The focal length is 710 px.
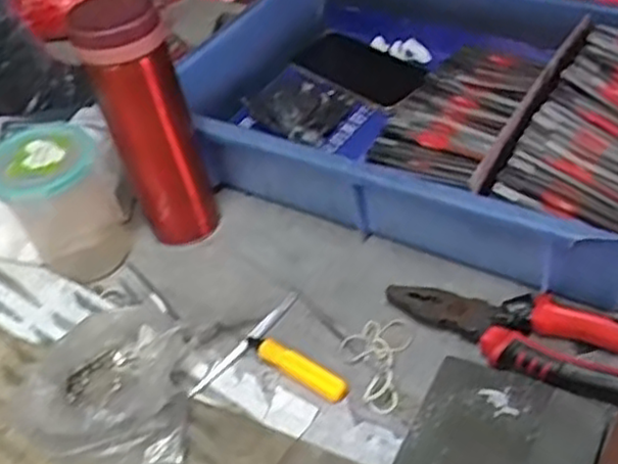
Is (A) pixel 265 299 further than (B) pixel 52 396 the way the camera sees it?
Yes

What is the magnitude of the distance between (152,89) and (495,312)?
0.29 m

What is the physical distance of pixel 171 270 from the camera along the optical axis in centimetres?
58.2

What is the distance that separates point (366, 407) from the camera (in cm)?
45.4

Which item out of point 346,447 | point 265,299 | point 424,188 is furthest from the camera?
point 265,299

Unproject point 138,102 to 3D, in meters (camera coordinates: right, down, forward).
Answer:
(-0.119, -0.089, 0.523)

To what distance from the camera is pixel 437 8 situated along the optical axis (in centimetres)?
73.0

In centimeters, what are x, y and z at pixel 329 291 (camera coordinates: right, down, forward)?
(1.6, 4.6, 53.9)

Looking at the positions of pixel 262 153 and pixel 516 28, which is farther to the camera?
pixel 516 28

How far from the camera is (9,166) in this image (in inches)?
20.72

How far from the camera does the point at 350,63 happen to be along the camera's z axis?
78.3 centimetres

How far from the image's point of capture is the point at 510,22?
0.69 meters

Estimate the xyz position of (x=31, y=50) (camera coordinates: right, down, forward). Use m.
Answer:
(-0.246, -0.159, 0.676)

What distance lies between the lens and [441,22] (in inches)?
29.01

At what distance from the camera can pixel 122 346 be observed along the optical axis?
0.52 metres

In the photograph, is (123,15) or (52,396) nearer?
(52,396)

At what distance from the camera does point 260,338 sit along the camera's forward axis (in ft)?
1.65

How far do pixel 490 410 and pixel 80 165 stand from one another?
1.069ft

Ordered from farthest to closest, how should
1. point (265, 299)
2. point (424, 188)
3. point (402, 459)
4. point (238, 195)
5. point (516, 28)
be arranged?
point (516, 28) > point (238, 195) > point (265, 299) > point (424, 188) > point (402, 459)

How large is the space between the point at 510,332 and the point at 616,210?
12.3 cm

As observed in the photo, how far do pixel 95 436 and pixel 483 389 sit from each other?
9.37 inches

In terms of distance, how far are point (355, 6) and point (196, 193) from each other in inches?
12.28

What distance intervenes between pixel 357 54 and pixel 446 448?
0.50m
